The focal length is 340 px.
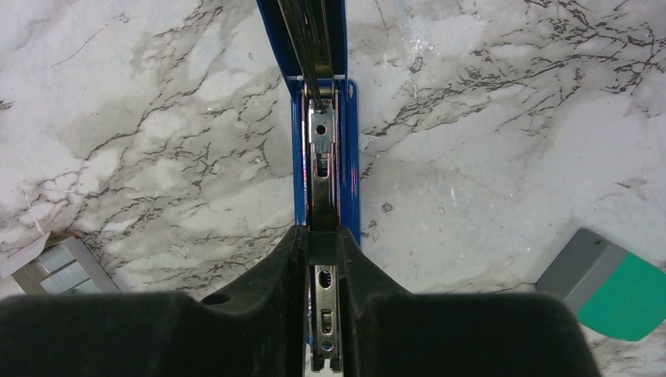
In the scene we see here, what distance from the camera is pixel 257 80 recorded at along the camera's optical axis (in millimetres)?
168

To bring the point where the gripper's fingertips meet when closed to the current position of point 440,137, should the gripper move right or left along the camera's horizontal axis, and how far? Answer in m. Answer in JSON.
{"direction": "right", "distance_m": 0.058}

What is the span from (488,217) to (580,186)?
4.7 cm

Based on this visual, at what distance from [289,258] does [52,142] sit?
16.8 centimetres

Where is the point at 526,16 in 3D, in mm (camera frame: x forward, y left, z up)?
(153, -87, 79)

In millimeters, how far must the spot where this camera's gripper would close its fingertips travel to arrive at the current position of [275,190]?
47

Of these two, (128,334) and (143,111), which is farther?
(143,111)

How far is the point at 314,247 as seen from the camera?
0.149 metres

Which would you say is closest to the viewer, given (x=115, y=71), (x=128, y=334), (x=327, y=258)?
(x=128, y=334)

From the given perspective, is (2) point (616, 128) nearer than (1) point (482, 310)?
No

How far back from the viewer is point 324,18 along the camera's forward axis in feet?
0.330

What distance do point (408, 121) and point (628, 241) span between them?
0.440ft

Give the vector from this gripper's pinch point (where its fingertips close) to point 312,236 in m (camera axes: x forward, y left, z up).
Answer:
(0.001, 0.005, -0.001)

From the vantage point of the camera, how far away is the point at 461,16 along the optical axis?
6.11 inches

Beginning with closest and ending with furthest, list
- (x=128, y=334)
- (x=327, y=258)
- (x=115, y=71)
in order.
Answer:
(x=128, y=334) < (x=327, y=258) < (x=115, y=71)

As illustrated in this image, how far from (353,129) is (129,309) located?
0.142 meters

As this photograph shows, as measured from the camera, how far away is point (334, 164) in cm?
14.9

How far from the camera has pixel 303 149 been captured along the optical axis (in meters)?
0.149

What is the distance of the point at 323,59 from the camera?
120 mm

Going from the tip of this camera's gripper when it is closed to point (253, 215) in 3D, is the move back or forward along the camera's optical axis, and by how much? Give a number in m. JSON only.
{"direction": "forward", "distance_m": 0.038}

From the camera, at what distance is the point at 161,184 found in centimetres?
18.6

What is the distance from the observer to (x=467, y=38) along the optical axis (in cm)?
15.7

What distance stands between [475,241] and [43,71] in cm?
24.3

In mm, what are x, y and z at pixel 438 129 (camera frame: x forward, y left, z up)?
(169, -51, 30)

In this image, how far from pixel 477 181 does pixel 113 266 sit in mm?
213

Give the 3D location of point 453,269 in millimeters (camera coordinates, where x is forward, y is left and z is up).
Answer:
(188, -66, -44)

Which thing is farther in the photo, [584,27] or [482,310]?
[584,27]
